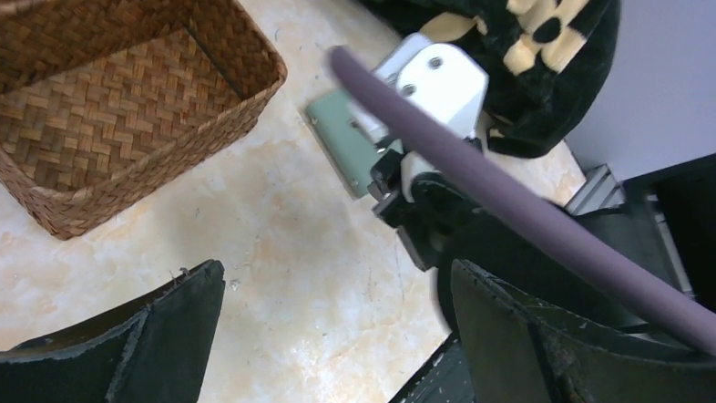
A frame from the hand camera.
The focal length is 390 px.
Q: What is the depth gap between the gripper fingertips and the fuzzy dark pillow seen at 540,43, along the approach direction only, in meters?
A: 0.339 meters
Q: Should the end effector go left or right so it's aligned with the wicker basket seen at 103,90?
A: left
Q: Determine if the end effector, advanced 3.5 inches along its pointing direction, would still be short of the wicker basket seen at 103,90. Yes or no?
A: yes
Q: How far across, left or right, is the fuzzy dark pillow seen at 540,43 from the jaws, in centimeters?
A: 22.2 centimeters to the right
